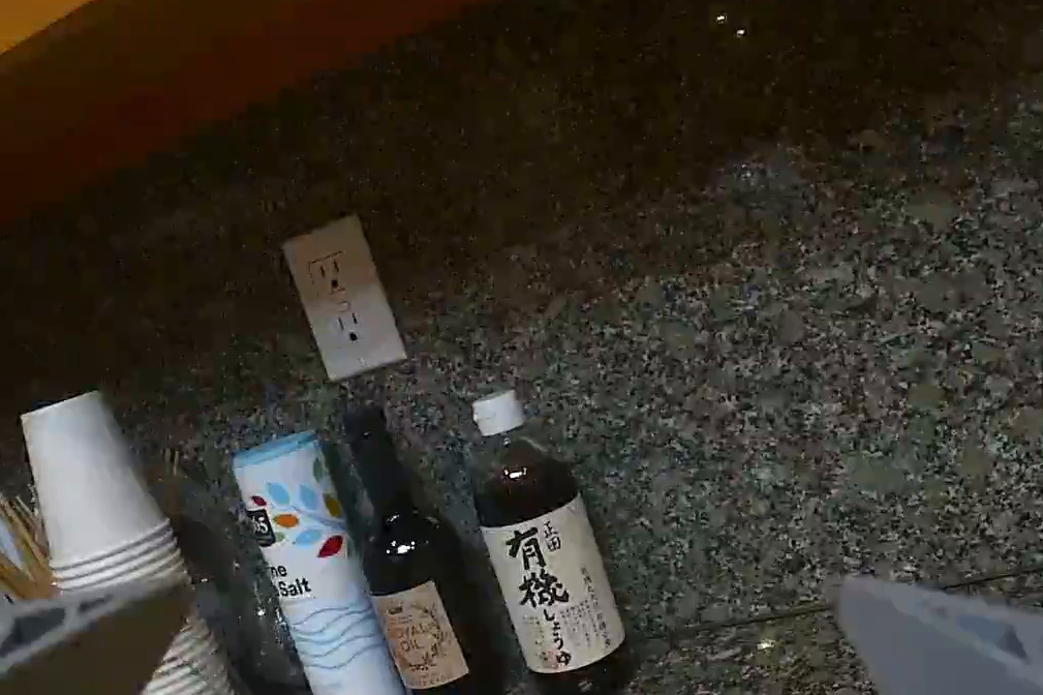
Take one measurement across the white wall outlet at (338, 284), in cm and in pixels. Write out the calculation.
True size ≈ 11.1 cm
Edges: (317, 227), (369, 368)
Size in pixels = sqrt((369 - 317)^2 + (368 - 227)^2) = 150 px
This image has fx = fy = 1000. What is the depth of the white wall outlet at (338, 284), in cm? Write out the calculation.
Distance from the camera = focal length * true size / size in pixels = 1000 * 11.1 / 150 = 74.0 cm
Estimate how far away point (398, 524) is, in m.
0.68
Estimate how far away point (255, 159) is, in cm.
74.3
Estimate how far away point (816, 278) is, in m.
0.62
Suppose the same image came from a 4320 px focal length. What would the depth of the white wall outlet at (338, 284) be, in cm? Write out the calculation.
Distance from the camera = focal length * true size / size in pixels = 4320 * 11.1 / 150 = 319.7 cm
